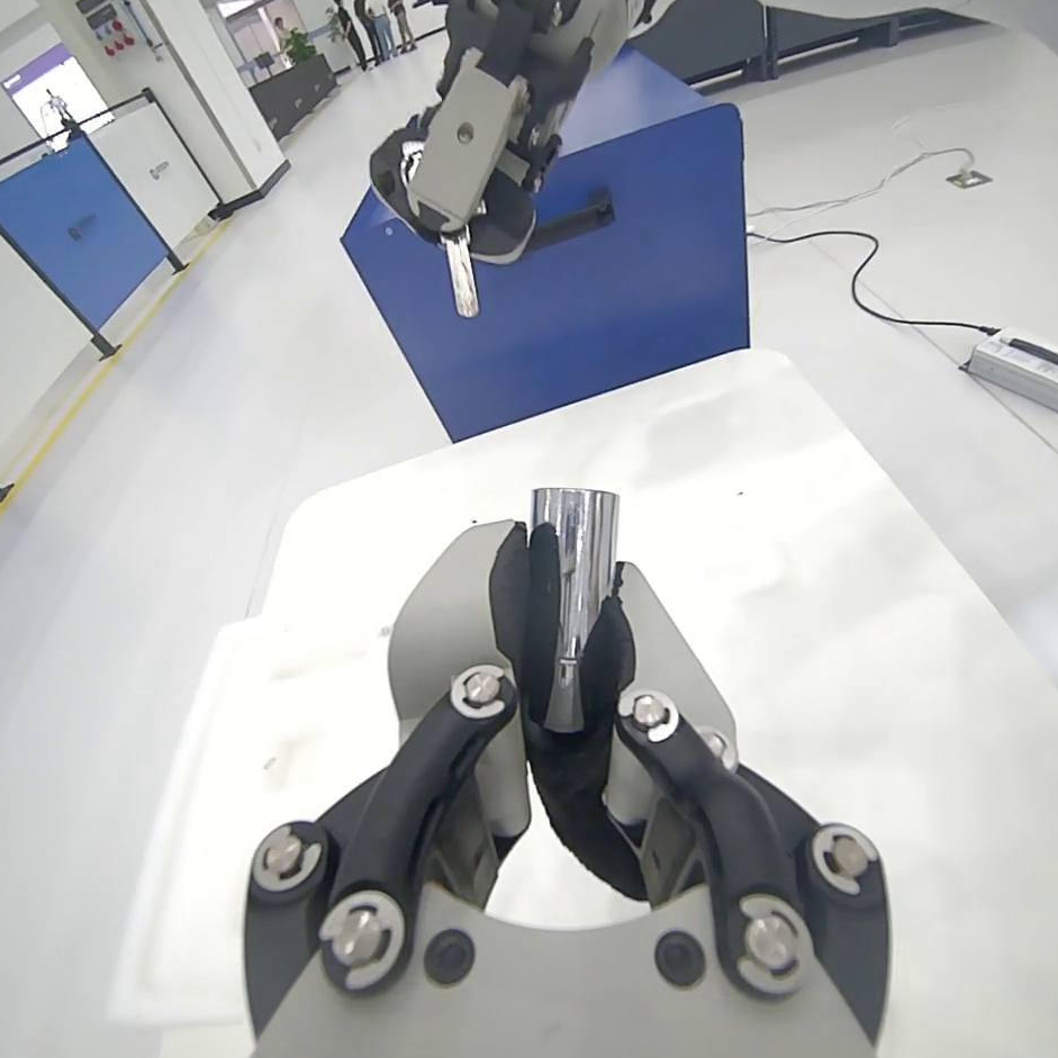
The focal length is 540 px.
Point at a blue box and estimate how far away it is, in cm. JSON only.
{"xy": [606, 312], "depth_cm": 60.1}
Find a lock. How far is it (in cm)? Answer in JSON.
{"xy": [577, 537], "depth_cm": 11.2}
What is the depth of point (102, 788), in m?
1.24
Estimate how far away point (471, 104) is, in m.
0.16
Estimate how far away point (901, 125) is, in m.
2.36
